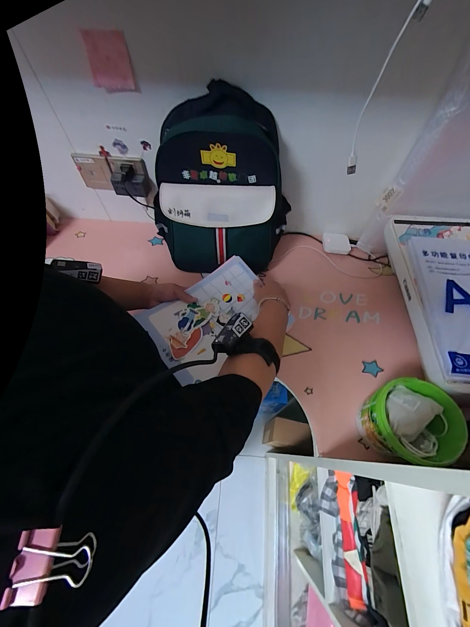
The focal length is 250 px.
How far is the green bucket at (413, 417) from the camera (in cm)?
46.0
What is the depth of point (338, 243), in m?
0.706
